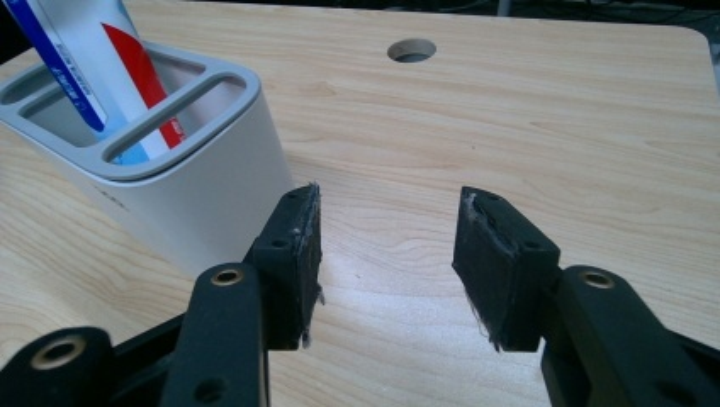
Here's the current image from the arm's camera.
1. From this vantage point, how far off is the holder at (160, 160)? In cm, please.
about 13.1 centimetres
2. How far into the scene is point (484, 87), counting from the camera? In cm, please.
about 31.9 centimetres
3. Is point (433, 173) more distant from the camera than 64 centimetres? Reply YES or NO.
NO
